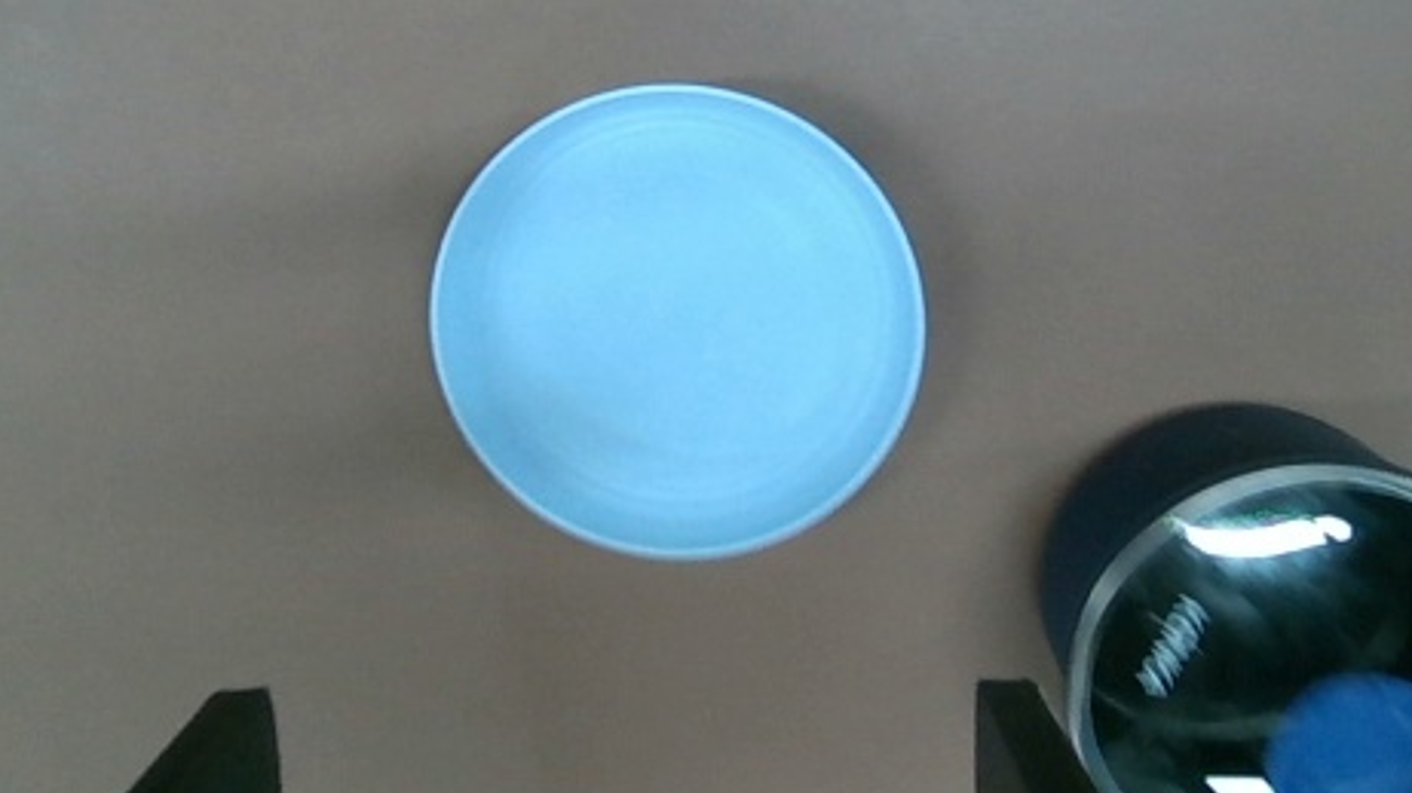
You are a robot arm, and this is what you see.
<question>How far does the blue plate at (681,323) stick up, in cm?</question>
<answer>roughly 2.2 centimeters</answer>
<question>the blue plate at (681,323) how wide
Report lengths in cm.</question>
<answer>roughly 19.8 centimeters</answer>
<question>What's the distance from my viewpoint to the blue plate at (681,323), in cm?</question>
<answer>roughly 49.7 centimeters</answer>
